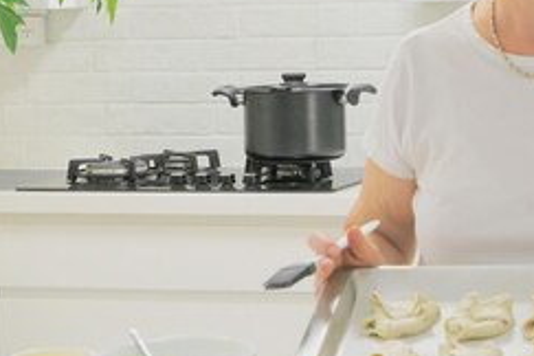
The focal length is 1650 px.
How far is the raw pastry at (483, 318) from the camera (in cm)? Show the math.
Edge pixels: (444, 321), (513, 315)
Actual span ≈ 7.8 cm
Apparent span = √((513 − 444)² + (321 − 315)²) = 69 px
Depth = focal length × actual span ÷ apparent span = 1650 × 7.8 ÷ 69 = 186.5 cm
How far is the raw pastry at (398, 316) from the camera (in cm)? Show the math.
Edge pixels: (366, 317), (438, 320)
Actual span ≈ 8.4 cm
Apparent span = √((438 − 366)² + (320 − 317)²) = 72 px
Depth = focal length × actual span ÷ apparent span = 1650 × 8.4 ÷ 72 = 192.5 cm
